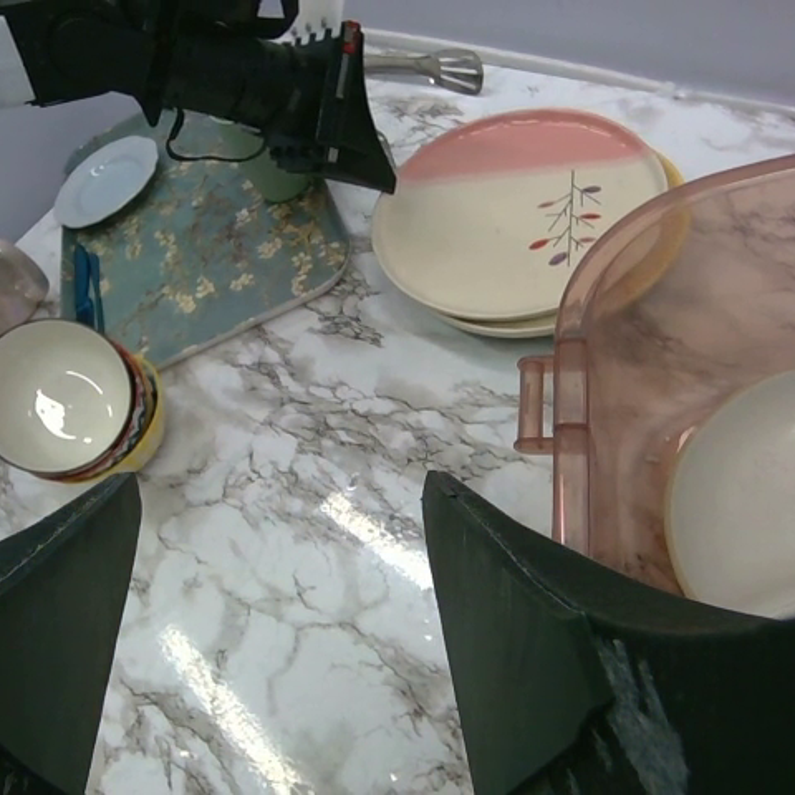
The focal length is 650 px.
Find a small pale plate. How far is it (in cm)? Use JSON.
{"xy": [111, 174], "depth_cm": 79.4}
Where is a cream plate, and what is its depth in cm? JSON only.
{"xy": [491, 219], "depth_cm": 50.8}
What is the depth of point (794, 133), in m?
0.483
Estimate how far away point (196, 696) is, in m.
0.431
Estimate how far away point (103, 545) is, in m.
0.121
